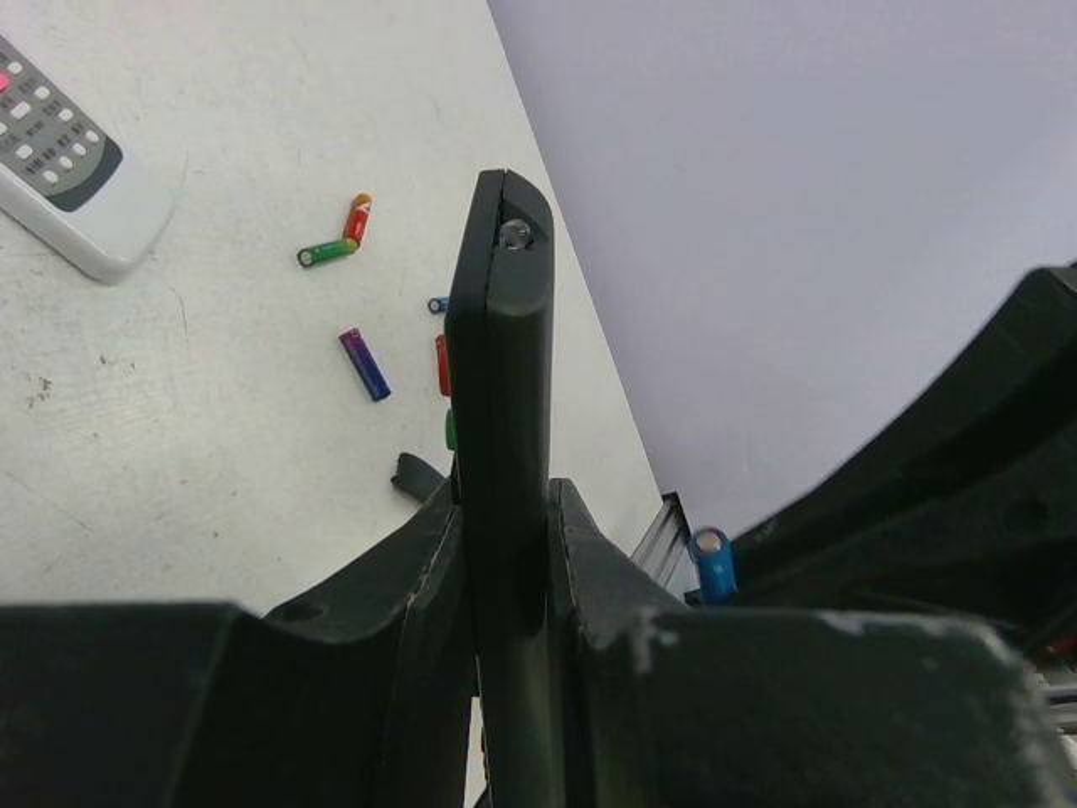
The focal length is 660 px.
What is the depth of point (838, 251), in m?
0.71
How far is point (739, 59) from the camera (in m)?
0.71
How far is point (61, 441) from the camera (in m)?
0.23
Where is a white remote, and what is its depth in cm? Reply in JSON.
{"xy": [79, 192], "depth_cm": 24.0}
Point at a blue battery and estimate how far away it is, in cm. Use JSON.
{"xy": [354, 344], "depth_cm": 37.0}
